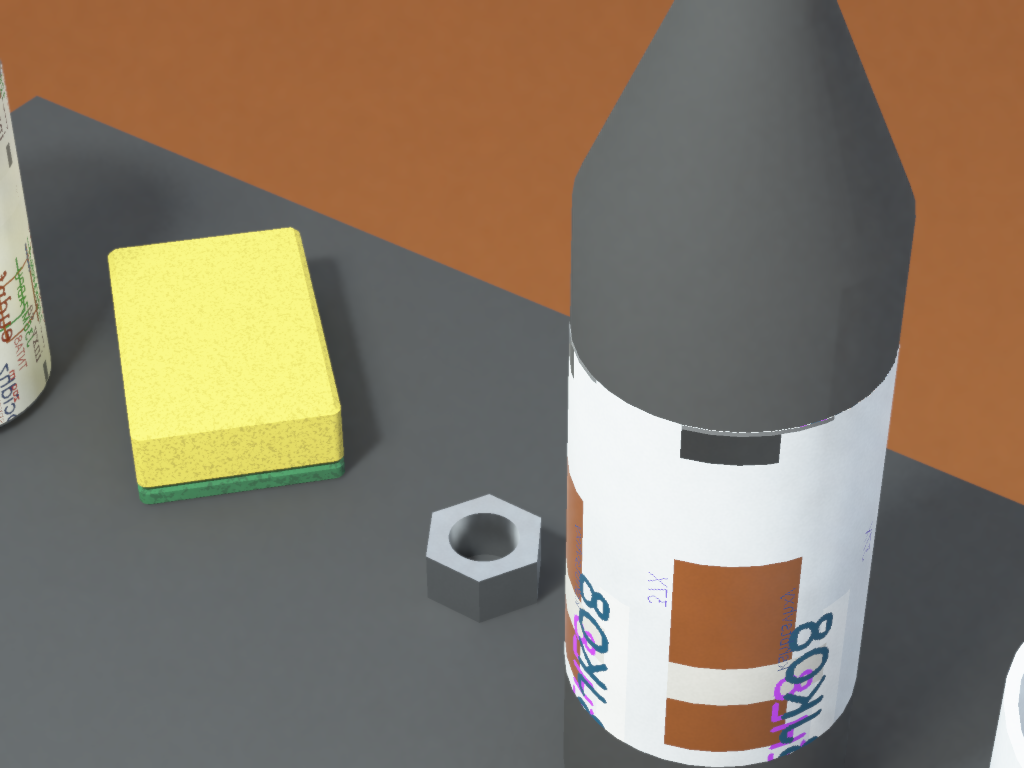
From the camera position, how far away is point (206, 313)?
0.744 m

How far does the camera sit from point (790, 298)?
0.490m

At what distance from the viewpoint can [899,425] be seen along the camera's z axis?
2.077m

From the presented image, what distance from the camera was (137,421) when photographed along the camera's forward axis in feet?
2.306

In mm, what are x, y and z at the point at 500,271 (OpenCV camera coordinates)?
(-11, -108, 2255)

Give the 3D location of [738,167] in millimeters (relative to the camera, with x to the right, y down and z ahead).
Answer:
(47, -45, 482)

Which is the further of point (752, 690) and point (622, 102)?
point (752, 690)

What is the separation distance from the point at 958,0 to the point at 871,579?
2.053m

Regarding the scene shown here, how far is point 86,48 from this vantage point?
8.437 feet

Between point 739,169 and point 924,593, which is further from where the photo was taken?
point 924,593

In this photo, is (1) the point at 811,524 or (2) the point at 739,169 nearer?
(2) the point at 739,169

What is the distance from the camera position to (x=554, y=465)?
2.396 feet

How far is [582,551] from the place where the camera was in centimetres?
56.7

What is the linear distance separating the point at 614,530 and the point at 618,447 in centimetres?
2.6

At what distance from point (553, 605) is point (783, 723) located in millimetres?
120

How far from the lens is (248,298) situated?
749 mm

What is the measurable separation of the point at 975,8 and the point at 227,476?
6.749 ft
